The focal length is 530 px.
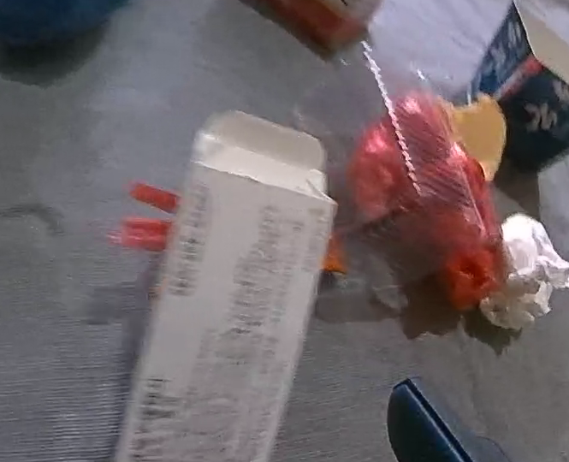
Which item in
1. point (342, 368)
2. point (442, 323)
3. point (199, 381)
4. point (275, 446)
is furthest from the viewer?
point (442, 323)

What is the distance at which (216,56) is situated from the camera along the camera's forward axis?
250 millimetres

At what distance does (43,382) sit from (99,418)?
0.075 feet

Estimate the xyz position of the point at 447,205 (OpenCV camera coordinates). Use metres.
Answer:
(0.063, -0.009, 0.196)

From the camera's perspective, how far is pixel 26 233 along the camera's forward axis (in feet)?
0.587

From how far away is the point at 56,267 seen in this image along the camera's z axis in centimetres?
17.8

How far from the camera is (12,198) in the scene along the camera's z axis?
183 mm

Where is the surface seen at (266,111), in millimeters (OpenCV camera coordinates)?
(-7, -55, 242)

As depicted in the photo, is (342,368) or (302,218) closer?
(302,218)

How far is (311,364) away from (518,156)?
176 mm

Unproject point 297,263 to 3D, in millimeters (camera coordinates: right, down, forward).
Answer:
(4, 10, 156)

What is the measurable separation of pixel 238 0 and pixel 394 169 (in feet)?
0.474

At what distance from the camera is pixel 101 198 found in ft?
0.643

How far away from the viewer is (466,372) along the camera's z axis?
0.213 metres

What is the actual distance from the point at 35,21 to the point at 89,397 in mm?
158

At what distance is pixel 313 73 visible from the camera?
26.5cm

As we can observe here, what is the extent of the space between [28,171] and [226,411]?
0.403 ft

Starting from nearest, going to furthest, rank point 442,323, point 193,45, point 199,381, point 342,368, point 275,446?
point 199,381 → point 275,446 → point 342,368 → point 442,323 → point 193,45

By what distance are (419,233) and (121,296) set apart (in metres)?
0.115

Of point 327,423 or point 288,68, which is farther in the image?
point 288,68

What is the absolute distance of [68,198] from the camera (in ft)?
0.627

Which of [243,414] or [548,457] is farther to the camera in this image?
[548,457]

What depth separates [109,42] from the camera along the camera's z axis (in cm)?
23.5
